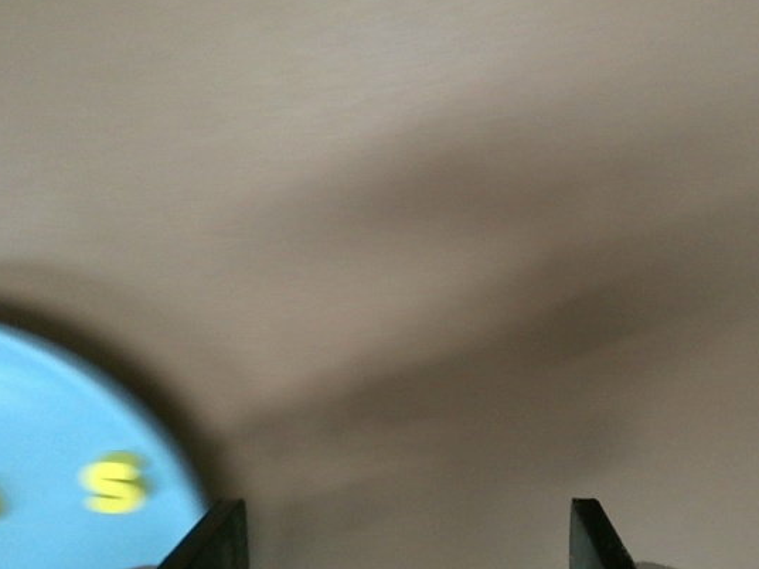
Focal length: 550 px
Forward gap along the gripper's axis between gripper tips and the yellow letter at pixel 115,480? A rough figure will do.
5 cm or so.

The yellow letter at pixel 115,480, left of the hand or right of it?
Left, as far as I can tell.

